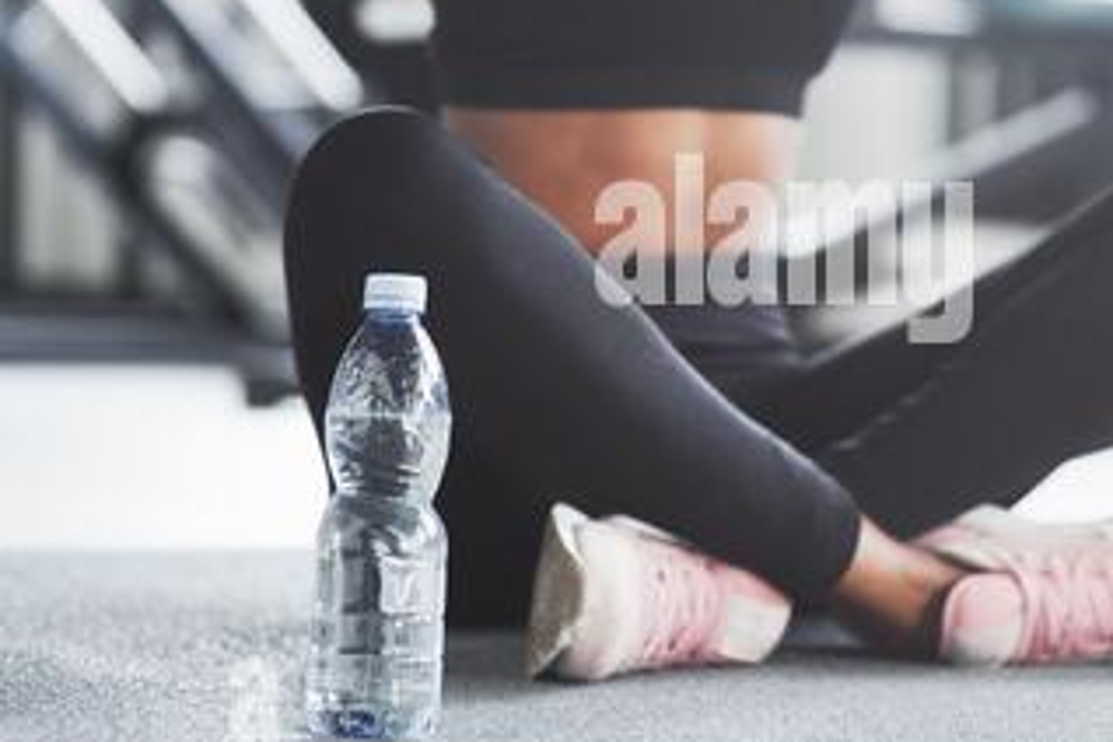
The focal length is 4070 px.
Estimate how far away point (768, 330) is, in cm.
255.2
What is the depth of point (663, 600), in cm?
237.3
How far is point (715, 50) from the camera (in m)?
2.49
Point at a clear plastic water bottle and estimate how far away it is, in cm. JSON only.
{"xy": [383, 530], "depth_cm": 223.1}
